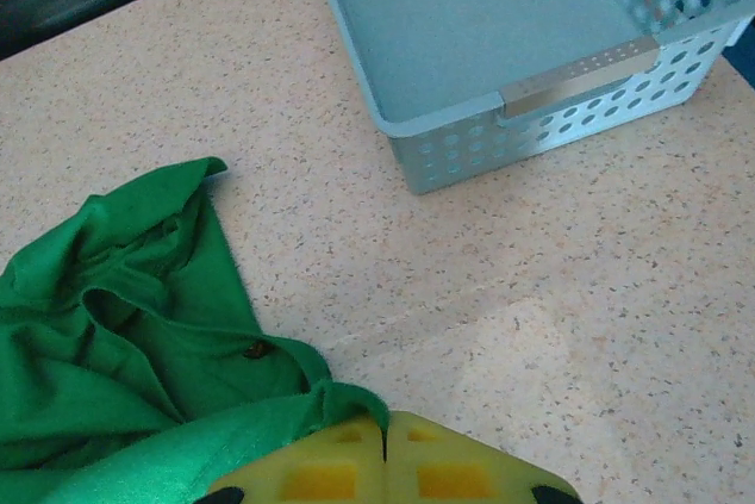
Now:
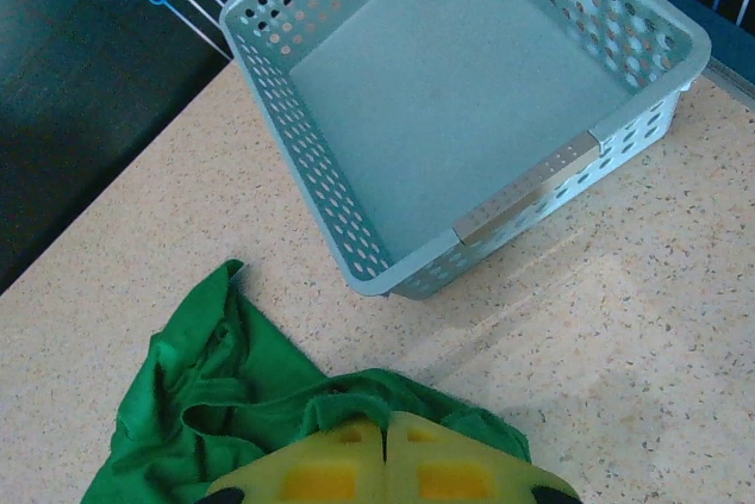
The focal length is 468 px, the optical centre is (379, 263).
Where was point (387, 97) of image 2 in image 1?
[429, 9]
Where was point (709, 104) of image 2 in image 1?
[729, 87]
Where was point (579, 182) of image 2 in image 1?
[605, 115]
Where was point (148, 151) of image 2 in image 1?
[148, 0]
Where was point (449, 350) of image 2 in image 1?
[435, 248]
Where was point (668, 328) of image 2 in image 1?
[654, 265]
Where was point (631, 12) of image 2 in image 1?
out of view
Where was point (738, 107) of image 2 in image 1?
[754, 95]
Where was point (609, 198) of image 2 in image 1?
[623, 144]
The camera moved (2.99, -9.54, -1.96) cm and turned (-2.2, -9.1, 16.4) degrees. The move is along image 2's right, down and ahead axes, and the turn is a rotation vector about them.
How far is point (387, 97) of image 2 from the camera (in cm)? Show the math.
In image 1: (429, 9)
Lens distortion: small
With the camera's turn undone = (429, 9) rotated by (2.2, 9.1, -16.4) degrees = (426, -34)
Shift in y = -34 - 97 = -131 px
Pixels from centre = -34 - 263 = -297 px
Depth = (focal length * move down - pixels from centre * move ahead) / shift = (468 * (-9.54) - (-297) * (-1.96)) / (-131) = (-4464.72 - 582.12) / (-131) = -5046.84 / (-131) = 38.5 cm
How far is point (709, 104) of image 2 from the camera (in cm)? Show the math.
In image 1: (729, 87)
Lens distortion: small
With the camera's turn undone = (729, 87) rotated by (2.2, 9.1, -16.4) degrees = (788, -79)
Shift in y = -79 - 104 = -183 px
Pixels from centre = -79 - 263 = -342 px
Depth = (focal length * move down - pixels from centre * move ahead) / shift = (468 * (-9.54) - (-342) * (-1.96)) / (-183) = (-4464.72 - 670.32) / (-183) = -5135.04 / (-183) = 28.1 cm
